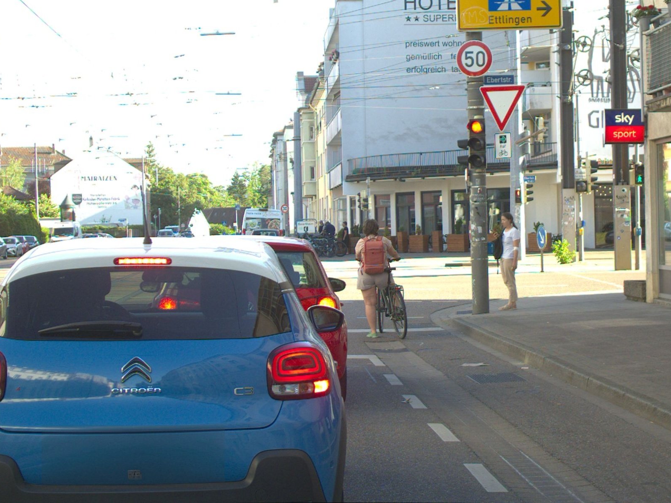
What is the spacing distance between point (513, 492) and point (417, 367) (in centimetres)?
793

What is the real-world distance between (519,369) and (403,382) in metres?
1.44

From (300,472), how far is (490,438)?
534cm

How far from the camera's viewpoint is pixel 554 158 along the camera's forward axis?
225ft

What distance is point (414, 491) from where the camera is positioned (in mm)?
8434

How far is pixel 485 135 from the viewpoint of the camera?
2923 inches

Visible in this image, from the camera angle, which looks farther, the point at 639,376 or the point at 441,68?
the point at 441,68

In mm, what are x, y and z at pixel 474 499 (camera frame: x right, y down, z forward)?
(793, 1398, 8167)

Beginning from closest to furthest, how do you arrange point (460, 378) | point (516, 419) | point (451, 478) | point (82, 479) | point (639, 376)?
1. point (82, 479)
2. point (451, 478)
3. point (516, 419)
4. point (639, 376)
5. point (460, 378)

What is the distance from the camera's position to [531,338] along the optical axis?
17781 millimetres

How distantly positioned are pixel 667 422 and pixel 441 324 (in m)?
11.7

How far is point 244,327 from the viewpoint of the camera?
233 inches

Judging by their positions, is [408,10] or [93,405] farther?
[408,10]

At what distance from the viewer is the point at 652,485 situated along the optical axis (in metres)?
8.49

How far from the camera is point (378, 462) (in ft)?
31.3

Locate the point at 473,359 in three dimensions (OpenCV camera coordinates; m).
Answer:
(1.63, 1.26, 16.89)

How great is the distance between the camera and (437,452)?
9.93 m

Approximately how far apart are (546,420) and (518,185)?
188ft

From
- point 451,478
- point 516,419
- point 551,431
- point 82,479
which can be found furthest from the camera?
point 516,419

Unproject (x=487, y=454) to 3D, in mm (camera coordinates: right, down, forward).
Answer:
(1053, 1397, 9961)

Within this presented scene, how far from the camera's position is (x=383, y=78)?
7376 cm

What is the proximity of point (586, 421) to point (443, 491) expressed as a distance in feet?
10.4
